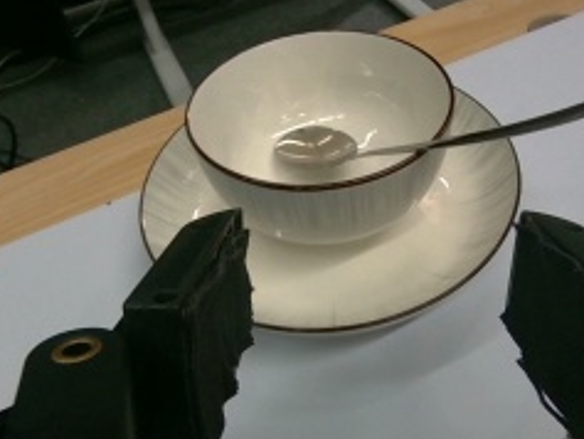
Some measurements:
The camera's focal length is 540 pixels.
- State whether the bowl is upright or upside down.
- upright
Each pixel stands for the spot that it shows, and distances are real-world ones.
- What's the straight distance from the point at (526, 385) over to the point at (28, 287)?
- 24.3 centimeters
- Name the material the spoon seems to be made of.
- metal
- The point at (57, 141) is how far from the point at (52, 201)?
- 123.4 centimeters
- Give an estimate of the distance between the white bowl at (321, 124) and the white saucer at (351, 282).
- 8.6 centimeters
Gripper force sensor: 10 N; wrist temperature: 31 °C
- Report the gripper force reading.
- The gripper force reading is 10 N.
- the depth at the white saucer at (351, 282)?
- 24.1 centimeters
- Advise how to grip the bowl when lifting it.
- gently, keeping it level
